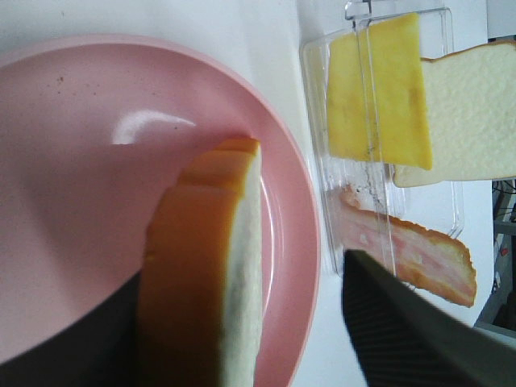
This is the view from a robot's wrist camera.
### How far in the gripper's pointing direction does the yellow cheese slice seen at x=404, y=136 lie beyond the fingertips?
The yellow cheese slice seen at x=404, y=136: 112mm.

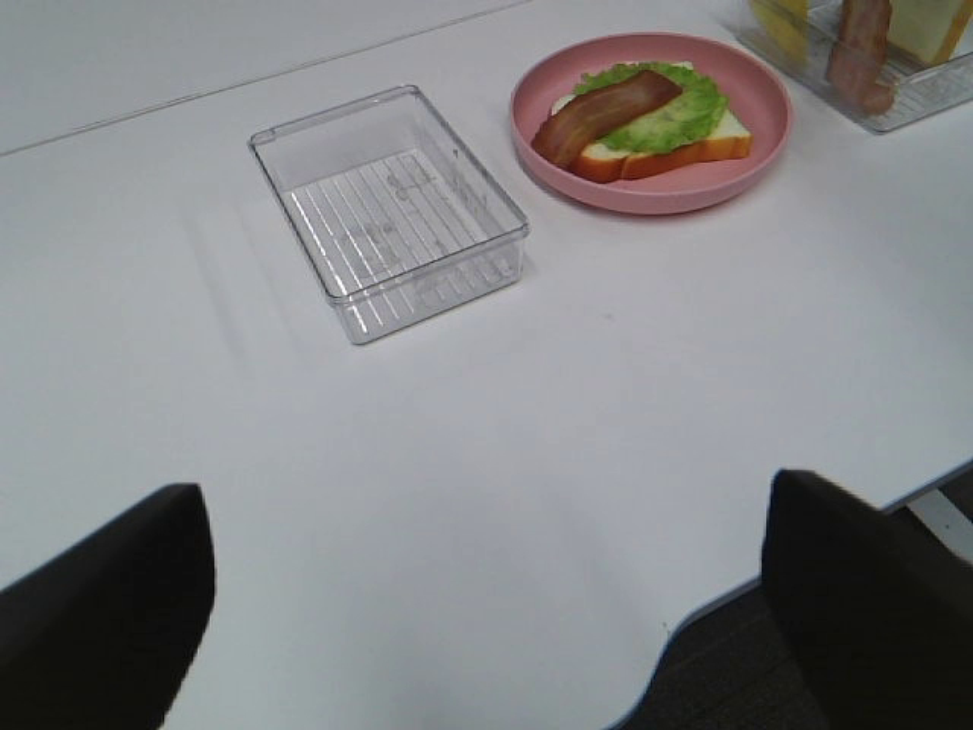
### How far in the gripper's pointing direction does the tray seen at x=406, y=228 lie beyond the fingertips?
The tray seen at x=406, y=228: 430mm.

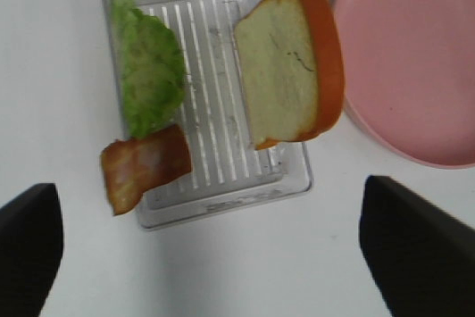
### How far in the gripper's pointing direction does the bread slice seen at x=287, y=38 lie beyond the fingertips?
The bread slice seen at x=287, y=38: 176mm.

